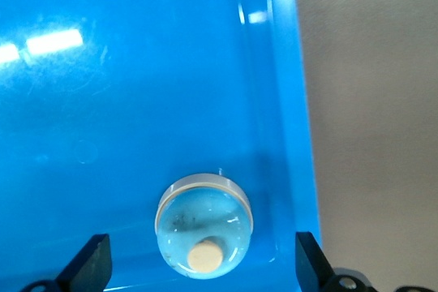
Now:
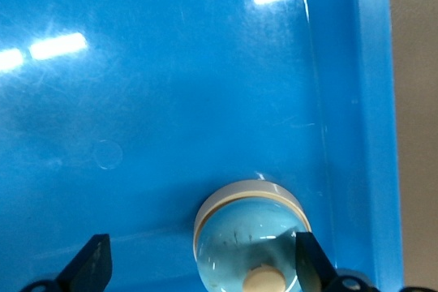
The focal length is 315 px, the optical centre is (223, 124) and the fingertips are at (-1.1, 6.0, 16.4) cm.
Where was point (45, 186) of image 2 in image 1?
[35, 179]
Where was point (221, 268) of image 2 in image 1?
[174, 242]
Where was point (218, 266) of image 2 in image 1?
[172, 241]
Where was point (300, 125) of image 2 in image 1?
[241, 125]
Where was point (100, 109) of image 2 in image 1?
[80, 109]
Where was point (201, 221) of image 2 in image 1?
[161, 207]
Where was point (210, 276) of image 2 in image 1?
[166, 249]
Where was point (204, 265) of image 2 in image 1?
[162, 241]
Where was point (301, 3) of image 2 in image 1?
[239, 18]
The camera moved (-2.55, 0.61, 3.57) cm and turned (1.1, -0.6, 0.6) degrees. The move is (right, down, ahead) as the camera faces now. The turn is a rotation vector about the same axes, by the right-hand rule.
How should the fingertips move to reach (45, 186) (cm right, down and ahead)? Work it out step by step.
In image 1: (35, 179)
Lens distortion: small
With the camera's turn undone = (35, 179) rotated by (-1.1, 0.6, -0.6) degrees = (39, 187)
Shift in x = 39 - 45 = -6 px, too small to triangulate
Depth by eye ≈ 17.0 cm
Right of the camera = (x - centre x) · depth / focal length = (45 - 223) · 17.0 / 315 = -9.6 cm
Down from the camera = (y - centre y) · depth / focal length = (186 - 124) · 17.0 / 315 = 3.3 cm
From the fingertips = (right, down, depth) - fingertips = (-9.6, 3.3, 17.0) - (-1.1, 6.0, 16.4) = (-8.5, -2.7, 0.6) cm
Between the fingers? no
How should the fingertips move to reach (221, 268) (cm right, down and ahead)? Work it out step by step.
In image 1: (174, 242)
Lens distortion: small
With the camera's turn undone = (174, 242) rotated by (-1.1, 0.6, -0.6) degrees = (178, 249)
Shift in x = 178 - 221 = -43 px
Pixels from centre = 178 - 223 = -45 px
Depth = (focal length · move right - pixels from centre · move ahead) / shift = (315 · (-2.55) - (-45) · 3.57) / (-43) = (-803.25 - (-160.65)) / (-43) = -642.6 / (-43) = 14.9 cm
Right of the camera = (x - centre x) · depth / focal length = (221 - 223) · 14.9 / 315 = -0.1 cm
Down from the camera = (y - centre y) · depth / focal length = (268 - 124) · 14.9 / 315 = 6.8 cm
From the fingertips = (right, down, depth) - fingertips = (-0.1, 6.8, 14.9) - (-1.1, 6.0, 16.4) = (1.0, 0.8, -1.5) cm
Between the fingers? yes
